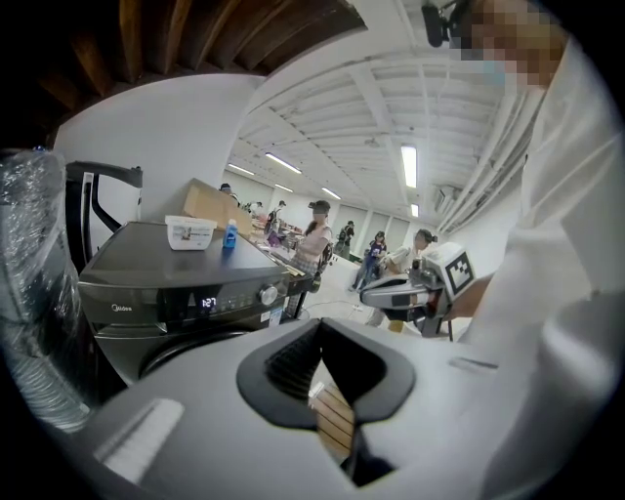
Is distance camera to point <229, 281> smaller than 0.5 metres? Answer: Yes.
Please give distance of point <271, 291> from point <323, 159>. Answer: 3.8 metres.
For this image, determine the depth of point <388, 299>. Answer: 0.2 metres.
